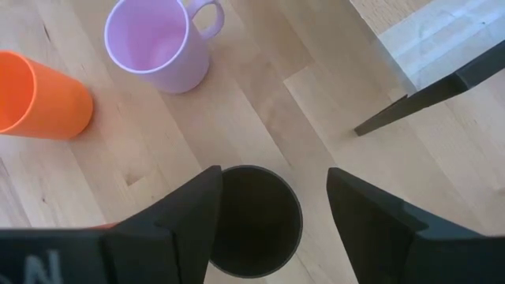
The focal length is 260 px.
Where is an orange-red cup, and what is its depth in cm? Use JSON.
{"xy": [39, 94], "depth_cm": 25.3}
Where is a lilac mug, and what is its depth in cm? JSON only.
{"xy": [154, 44], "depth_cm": 31.2}
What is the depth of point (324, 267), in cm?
28.3
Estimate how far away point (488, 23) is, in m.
0.16
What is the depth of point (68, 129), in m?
0.30
